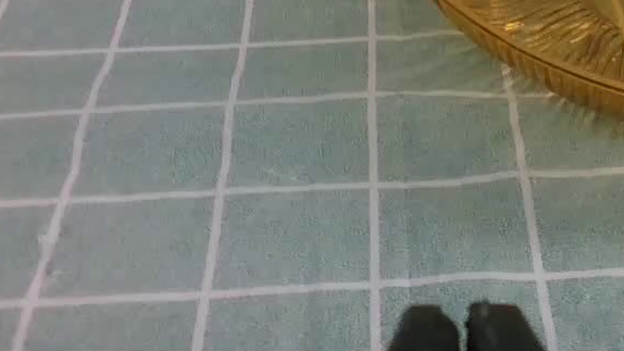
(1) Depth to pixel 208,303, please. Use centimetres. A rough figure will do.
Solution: It's about 28 centimetres away.
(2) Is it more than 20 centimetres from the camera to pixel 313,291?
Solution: yep
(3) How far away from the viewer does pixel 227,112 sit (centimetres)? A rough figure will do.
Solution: It's roughly 34 centimetres from the lens.
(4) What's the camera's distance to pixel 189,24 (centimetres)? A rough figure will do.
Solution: Pixel 189,24 sits about 38 centimetres away.
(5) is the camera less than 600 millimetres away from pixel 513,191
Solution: yep
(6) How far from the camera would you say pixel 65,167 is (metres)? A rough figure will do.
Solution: 0.33 metres from the camera.
